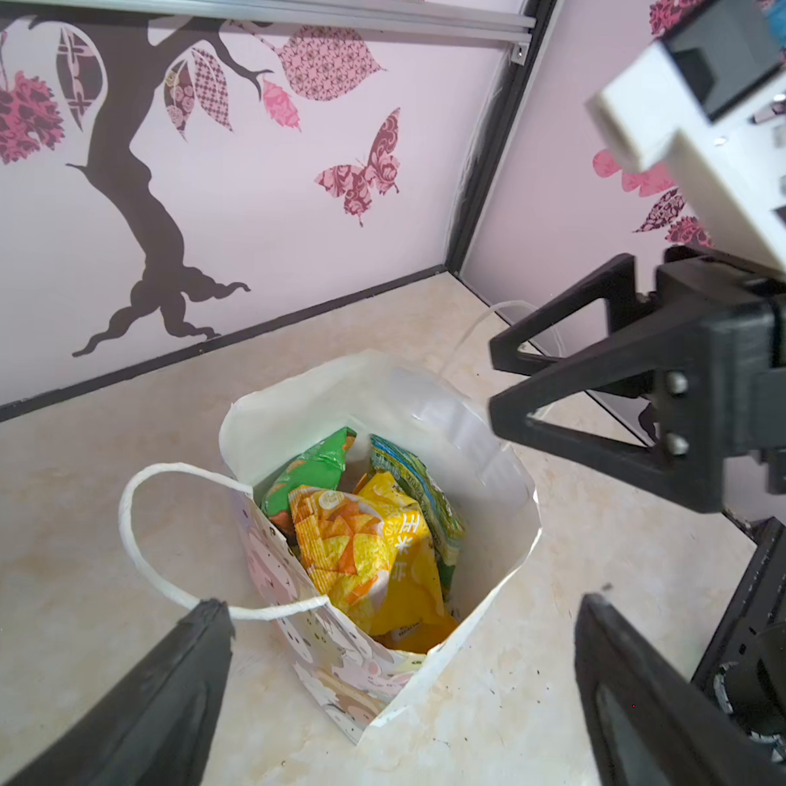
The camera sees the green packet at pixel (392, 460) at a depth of 0.416 metres.
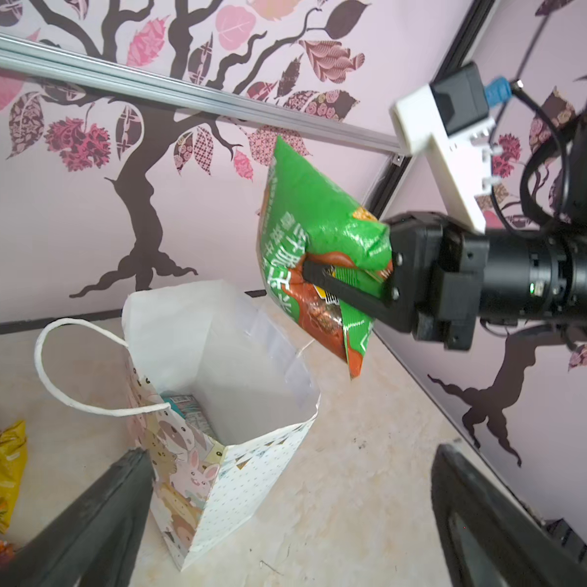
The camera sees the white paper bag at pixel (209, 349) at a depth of 0.511 metres.
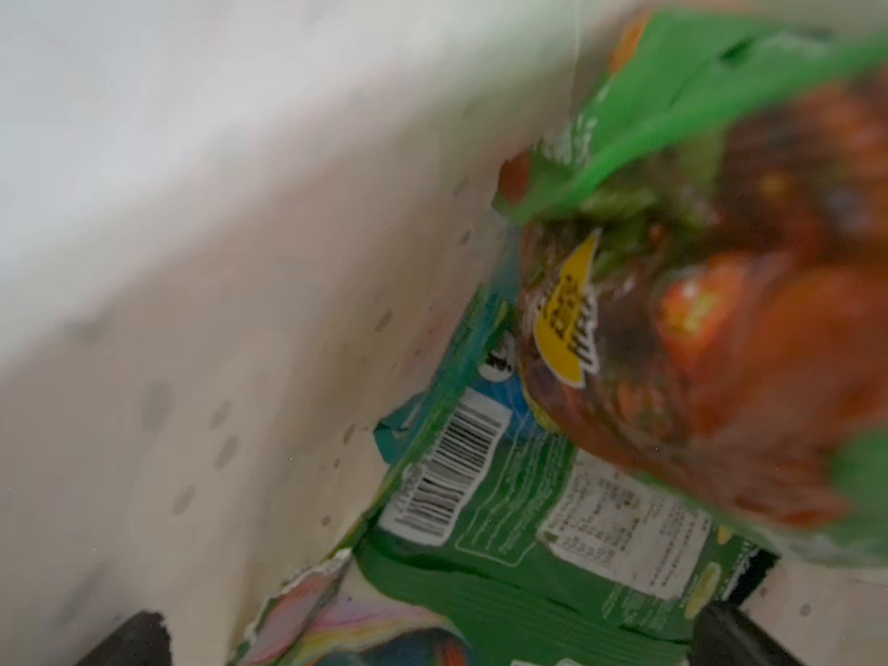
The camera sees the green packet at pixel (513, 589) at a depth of 0.142 metres.
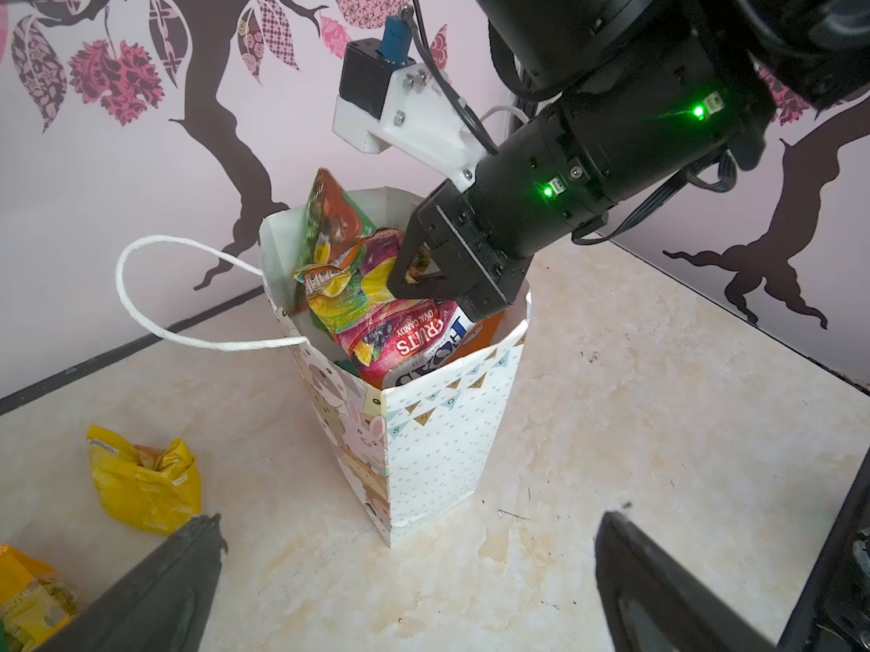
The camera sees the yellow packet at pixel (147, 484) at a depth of 0.376 metres.
